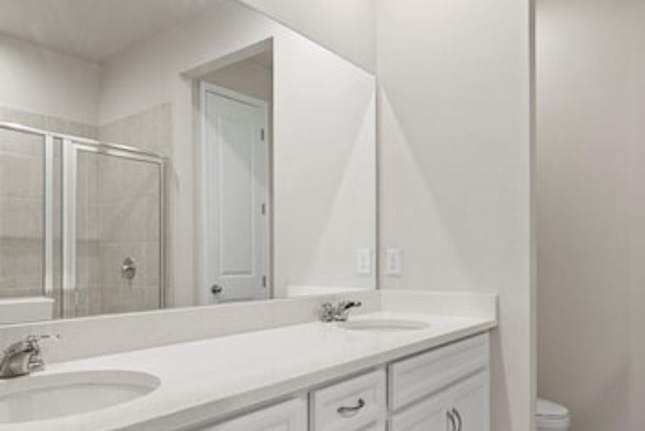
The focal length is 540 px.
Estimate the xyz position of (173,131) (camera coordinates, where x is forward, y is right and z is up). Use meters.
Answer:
(1.56, -0.44, 0.24)

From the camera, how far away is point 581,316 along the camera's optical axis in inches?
116

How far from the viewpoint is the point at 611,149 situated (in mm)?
2942

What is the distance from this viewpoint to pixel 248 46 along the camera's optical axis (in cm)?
186

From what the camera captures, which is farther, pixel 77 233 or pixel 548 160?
pixel 548 160

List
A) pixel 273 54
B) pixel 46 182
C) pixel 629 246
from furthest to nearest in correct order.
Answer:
pixel 629 246 > pixel 273 54 > pixel 46 182

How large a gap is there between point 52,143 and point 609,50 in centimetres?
277

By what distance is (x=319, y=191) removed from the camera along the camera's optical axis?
7.23 feet

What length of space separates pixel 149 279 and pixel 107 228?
0.19 metres

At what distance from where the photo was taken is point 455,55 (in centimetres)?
235

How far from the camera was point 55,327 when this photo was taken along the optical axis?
1.19 meters

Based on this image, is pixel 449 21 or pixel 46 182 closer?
pixel 46 182

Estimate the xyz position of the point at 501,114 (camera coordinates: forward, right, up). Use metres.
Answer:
(2.21, 0.67, 0.37)

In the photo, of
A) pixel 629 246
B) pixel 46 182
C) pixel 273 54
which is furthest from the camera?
pixel 629 246

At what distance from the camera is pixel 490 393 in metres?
2.12

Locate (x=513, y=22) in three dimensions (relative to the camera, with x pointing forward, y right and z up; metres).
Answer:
(2.23, 0.71, 0.71)

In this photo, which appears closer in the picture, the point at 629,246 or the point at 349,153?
the point at 349,153

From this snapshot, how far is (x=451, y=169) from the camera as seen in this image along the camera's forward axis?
7.58ft

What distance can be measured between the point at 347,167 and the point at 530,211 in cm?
74

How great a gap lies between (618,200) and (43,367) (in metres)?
2.77

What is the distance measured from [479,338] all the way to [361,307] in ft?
1.63

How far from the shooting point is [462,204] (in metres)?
2.27

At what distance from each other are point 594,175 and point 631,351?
901 millimetres
